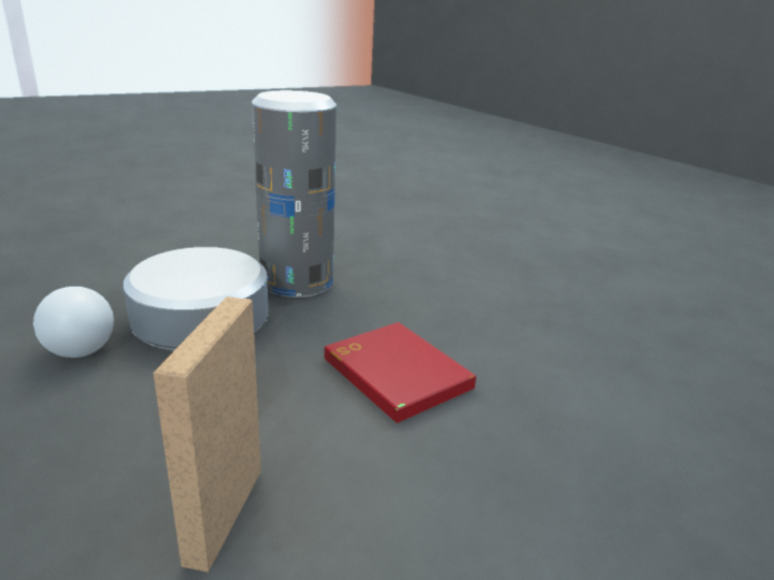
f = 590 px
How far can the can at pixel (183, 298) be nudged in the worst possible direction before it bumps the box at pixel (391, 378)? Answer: 5 centimeters.
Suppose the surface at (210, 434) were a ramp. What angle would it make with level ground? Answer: 90°.
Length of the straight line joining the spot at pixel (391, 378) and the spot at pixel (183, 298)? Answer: 13 centimeters.
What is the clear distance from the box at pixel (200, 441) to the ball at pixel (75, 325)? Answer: 12 centimeters.
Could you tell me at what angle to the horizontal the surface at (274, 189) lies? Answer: 90°.
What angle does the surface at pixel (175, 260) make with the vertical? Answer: 90°.
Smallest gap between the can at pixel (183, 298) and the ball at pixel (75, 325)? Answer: 1 centimeter.
